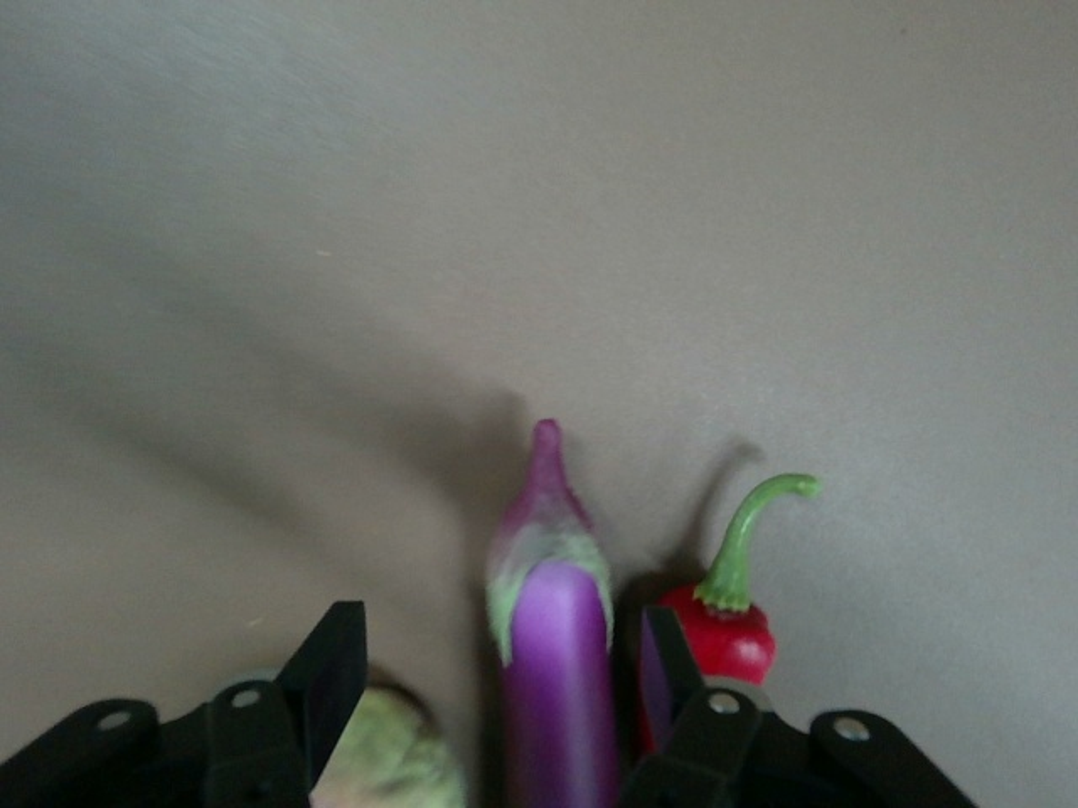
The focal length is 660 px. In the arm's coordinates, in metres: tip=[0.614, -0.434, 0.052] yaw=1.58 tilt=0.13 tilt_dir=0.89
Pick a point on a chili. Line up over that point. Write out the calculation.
Chili: pixel (728, 630)
Going straight down, the gripper lands at: (501, 629)
Gap right in the picture ~ 0.069 m
Gap up in the picture ~ -0.011 m
Picture right, in the arm's axes = (cos(yaw), sin(yaw)) = (cos(1.58), sin(1.58)) = (-0.009, 1.000)
Picture up, in the arm's axes = (-sin(yaw), cos(yaw)) = (-1.000, -0.009)
Move = gap right * picture right + gap up * picture up = 0.069 * (-0.009, 1.000) + (-0.011) * (-1.000, -0.009) = (0.010, 0.069) m
Target = tip + move = (0.614, -0.434) + (0.010, 0.069) = (0.624, -0.365) m
Distance to move = sqrt(0.010**2 + 0.069**2) = 0.070 m
Already lined up (within 0.02 m)? 0.070 >= 0.02, so no
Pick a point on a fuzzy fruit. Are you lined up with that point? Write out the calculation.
Fuzzy fruit: pixel (389, 768)
Going straight down, the gripper lands at: (501, 629)
Gap right in the picture ~ -0.034 m
Gap up in the picture ~ -0.049 m
Picture right, in the arm's axes = (cos(yaw), sin(yaw)) = (cos(1.58), sin(1.58)) = (-0.009, 1.000)
Picture up, in the arm's axes = (-sin(yaw), cos(yaw)) = (-1.000, -0.009)
Move = gap right * picture right + gap up * picture up = -0.034 * (-0.009, 1.000) + (-0.049) * (-1.000, -0.009) = (0.049, -0.034) m
Target = tip + move = (0.614, -0.434) + (0.049, -0.034) = (0.663, -0.468) m
Distance to move = sqrt(0.049**2 + (-0.034)**2) = 0.060 m
Lined up (within 0.02 m)? 0.060 >= 0.02, so no
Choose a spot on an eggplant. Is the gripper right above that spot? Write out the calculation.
Eggplant: pixel (555, 674)
Going straight down, the gripper lands at: (501, 629)
Gap right in the picture ~ 0.014 m
Gap up in the picture ~ -0.011 m
Picture right, in the arm's axes = (cos(yaw), sin(yaw)) = (cos(1.58), sin(1.58)) = (-0.009, 1.000)
Picture up, in the arm's axes = (-sin(yaw), cos(yaw)) = (-1.000, -0.009)
Move = gap right * picture right + gap up * picture up = 0.014 * (-0.009, 1.000) + (-0.011) * (-1.000, -0.009) = (0.011, 0.014) m
Target = tip + move = (0.614, -0.434) + (0.011, 0.014) = (0.625, -0.420) m
Distance to move = sqrt(0.011**2 + 0.014**2) = 0.018 m
Lined up (within 0.02 m)? 0.018 < 0.02, so yes
